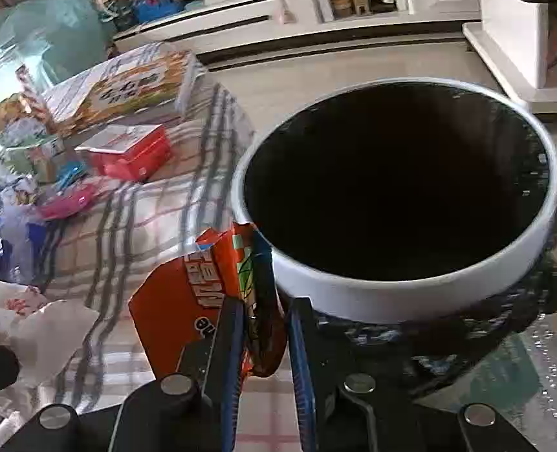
Query: Compare the depth of the orange snack wrapper at column 202, row 299 and the white trash bin at column 396, row 286. Which is farther?
Result: The white trash bin
Query: Say whether the surface at column 500, row 103 sits closer to the lens than the TV cabinet at column 318, row 8 does. Yes or no?
Result: Yes
Query: How do the surface at column 352, row 72 and the surface at column 323, row 108 compare, which is closer to the camera?
Result: The surface at column 323, row 108
Query: At what distance from the camera does the surface at column 287, row 244 appear?
Result: 27.7 centimeters
Query: Given the surface at column 471, row 257 and the surface at column 52, row 74, return the one closer to the camera.
Result: The surface at column 471, row 257
Query: Find the real distance, not the image one, between the surface at column 287, row 244 and the white trash bin at column 396, row 286.
Result: 12.5 centimeters
Query: How far is the surface at column 213, row 110 from me, looking through this camera?
Result: 39.3 centimeters
